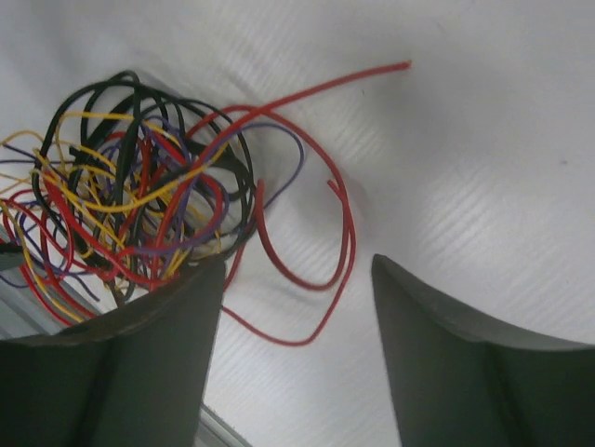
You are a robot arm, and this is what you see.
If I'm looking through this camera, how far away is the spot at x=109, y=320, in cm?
8.5 cm
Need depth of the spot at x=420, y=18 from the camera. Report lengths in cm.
16.8 cm
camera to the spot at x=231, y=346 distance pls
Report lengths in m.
0.237 m
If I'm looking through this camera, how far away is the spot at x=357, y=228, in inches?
7.8 in
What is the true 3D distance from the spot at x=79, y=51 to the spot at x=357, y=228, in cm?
19.3 cm
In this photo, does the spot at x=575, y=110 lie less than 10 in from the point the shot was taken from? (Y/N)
Y
